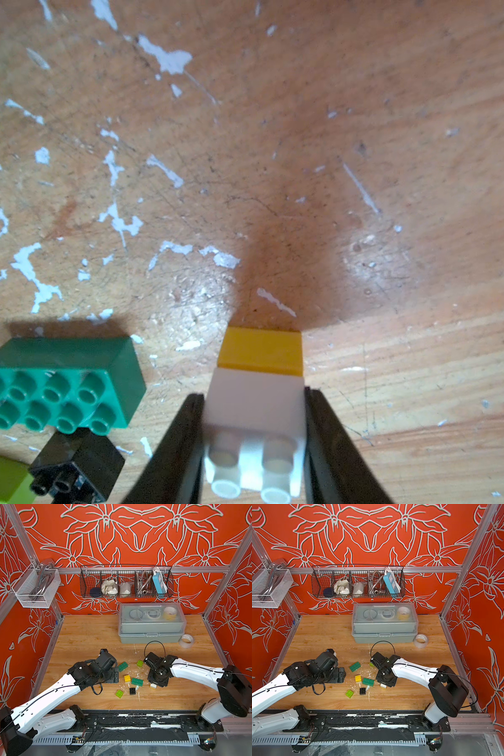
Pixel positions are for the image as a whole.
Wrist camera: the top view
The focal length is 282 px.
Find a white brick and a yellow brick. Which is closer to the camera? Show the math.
White brick: pixel (254, 410), depth ~ 8.5 cm
Yellow brick: pixel (261, 351), depth ~ 10.7 cm
Compare the depths: 8.5 < 10.7
Answer: white brick
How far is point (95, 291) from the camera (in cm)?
12.2
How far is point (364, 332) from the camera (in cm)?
11.4
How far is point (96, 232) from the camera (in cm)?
11.1
